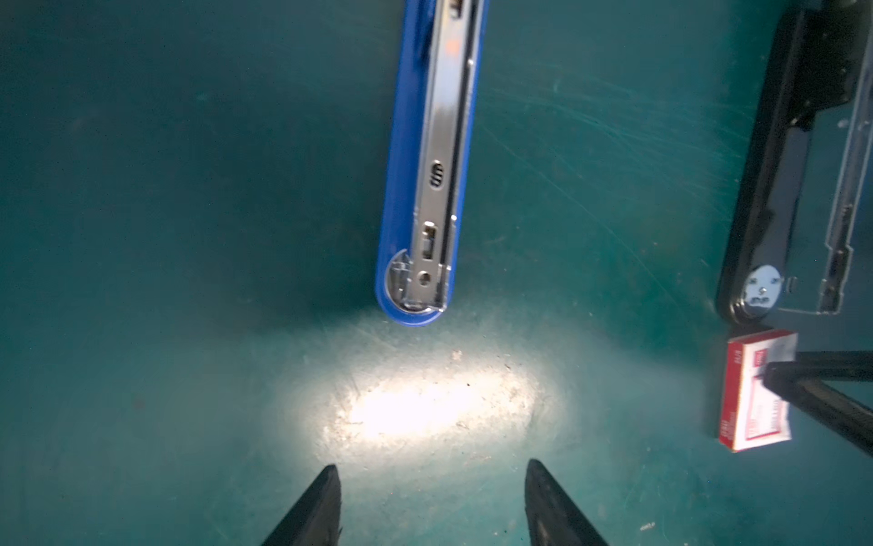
Sideways, where's the blue stapler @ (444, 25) compared to the fingertips in inches? Answer in a sentence.
Answer:
In the left-right direction, the blue stapler is displaced from the claw by 0.2 in to the right.
In image terms, is the blue cover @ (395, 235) left of the end effector? Yes or no?
Answer:
yes
How far away does the blue stapler sit from the point where this was shot in inches? Answer in a sentence.
Answer:
Measured from the camera, the blue stapler is 4.0 in away.
